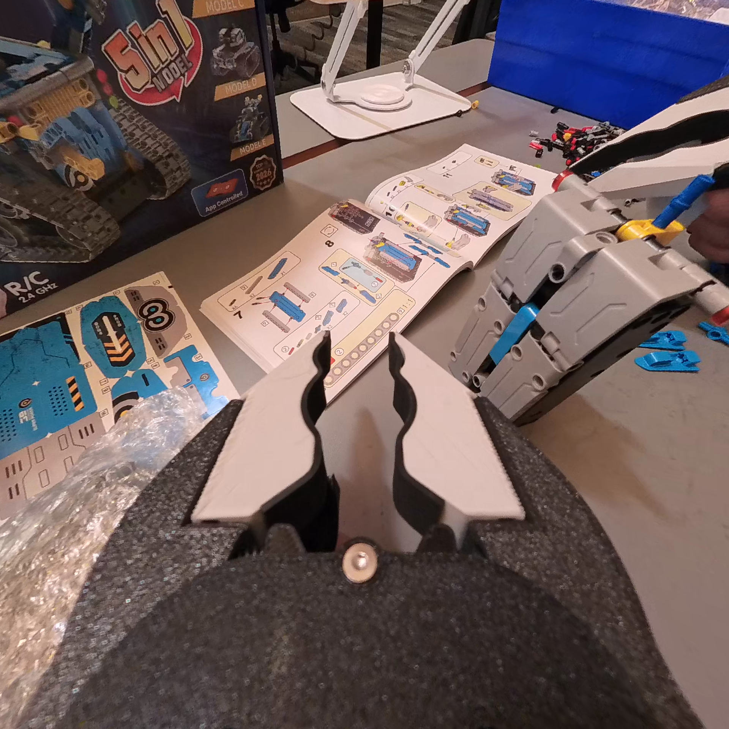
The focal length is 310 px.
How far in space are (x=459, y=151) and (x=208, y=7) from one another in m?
0.272

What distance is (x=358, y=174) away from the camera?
0.335 meters

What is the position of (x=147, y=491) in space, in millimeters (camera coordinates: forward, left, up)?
(67, 47, -28)

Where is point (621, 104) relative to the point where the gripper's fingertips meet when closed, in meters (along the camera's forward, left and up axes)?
(0.246, -0.335, 0.325)

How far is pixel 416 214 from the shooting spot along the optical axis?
279mm

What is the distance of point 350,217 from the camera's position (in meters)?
0.261

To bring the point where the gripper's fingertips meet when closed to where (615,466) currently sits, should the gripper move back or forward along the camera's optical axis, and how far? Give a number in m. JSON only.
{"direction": "forward", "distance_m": 0.022}

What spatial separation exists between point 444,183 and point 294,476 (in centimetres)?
33.5

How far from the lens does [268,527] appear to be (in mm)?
64

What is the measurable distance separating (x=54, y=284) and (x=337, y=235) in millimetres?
215

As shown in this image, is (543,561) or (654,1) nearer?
(543,561)

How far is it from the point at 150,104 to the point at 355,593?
0.970 feet

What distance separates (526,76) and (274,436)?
633 mm

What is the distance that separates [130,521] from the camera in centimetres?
6.1

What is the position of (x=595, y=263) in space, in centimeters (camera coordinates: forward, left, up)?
(10.1, -7.7, 3.4)

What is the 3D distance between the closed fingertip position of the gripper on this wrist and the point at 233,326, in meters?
0.115

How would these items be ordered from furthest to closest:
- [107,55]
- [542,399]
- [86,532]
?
[107,55], [542,399], [86,532]

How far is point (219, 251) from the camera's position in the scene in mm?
262

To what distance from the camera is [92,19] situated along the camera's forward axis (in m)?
0.163

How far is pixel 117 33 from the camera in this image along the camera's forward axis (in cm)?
17.3

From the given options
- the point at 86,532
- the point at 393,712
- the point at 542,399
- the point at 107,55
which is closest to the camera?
the point at 393,712

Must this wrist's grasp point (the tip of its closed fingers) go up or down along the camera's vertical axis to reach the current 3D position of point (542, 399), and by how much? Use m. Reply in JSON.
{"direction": "down", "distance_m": 0.031}

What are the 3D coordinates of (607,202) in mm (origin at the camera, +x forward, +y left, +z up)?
(111, -88, 59)

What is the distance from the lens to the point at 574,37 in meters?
0.389

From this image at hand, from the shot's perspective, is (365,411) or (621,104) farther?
(621,104)

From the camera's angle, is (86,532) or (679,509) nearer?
(86,532)

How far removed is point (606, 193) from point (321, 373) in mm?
225
